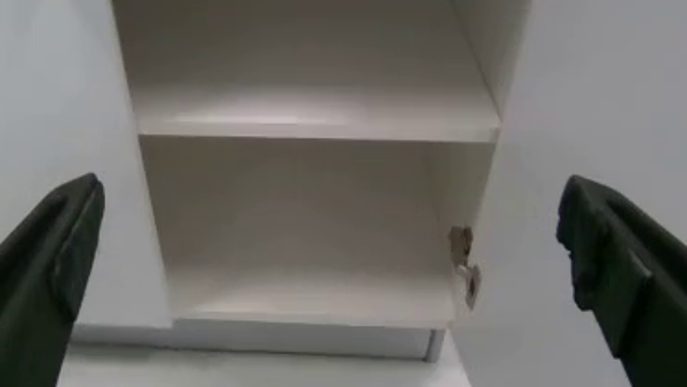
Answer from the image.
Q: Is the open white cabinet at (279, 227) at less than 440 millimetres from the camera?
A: No
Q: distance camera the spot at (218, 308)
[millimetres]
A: 769 millimetres
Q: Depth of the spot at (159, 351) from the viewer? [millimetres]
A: 848 millimetres
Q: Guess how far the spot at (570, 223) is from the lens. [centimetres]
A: 13 centimetres
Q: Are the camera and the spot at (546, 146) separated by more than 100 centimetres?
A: No
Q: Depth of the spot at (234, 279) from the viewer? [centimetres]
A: 80 centimetres
